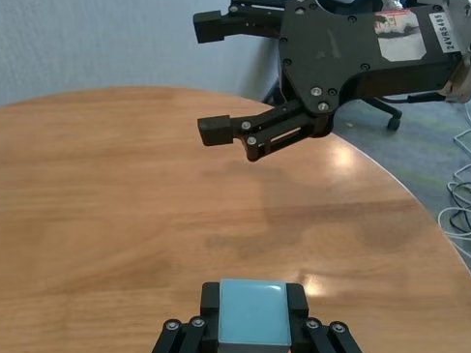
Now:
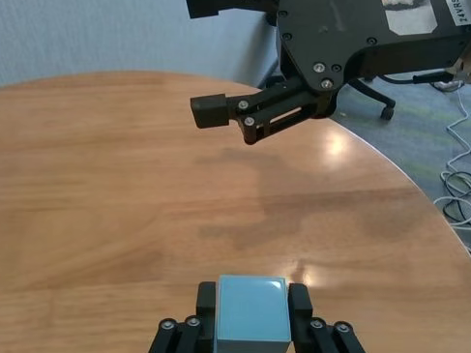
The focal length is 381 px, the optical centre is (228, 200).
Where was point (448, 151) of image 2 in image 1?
[455, 161]
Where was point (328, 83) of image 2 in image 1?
[324, 106]
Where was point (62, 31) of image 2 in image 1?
[76, 47]
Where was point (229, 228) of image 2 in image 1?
[234, 238]
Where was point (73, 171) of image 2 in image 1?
[86, 183]
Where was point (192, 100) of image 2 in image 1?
[200, 120]
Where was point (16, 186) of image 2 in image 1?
[33, 196]
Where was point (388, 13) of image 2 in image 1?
[380, 40]
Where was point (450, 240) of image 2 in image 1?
[446, 251]
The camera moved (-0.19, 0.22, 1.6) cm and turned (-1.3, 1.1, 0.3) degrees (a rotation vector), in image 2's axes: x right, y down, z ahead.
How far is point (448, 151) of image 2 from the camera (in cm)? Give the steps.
Match in image 1: (455, 161)
Lens distortion: small
Corrected for the turn = (455, 161) rotated by (1.3, -1.1, -0.3) degrees = (446, 152)
Parallax in x = 446 - 448 = -2 px, too small to triangulate
Depth ≈ 167.4 cm
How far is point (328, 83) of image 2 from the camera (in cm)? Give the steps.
Match in image 1: (324, 106)
Lens distortion: small
Corrected for the turn = (324, 106) rotated by (1.3, -1.1, -0.3) degrees = (316, 97)
Parallax in y = 97 - 83 = 14 px
Pixels from centre = 97 - 200 = -103 px
Depth = (focal length × move down - pixels from centre × move ahead) / parallax = (381 × 0.22 - (-103) × 1.6) / 14 = (83.82 - (-164.8)) / 14 = 248.62 / 14 = 17.8 cm
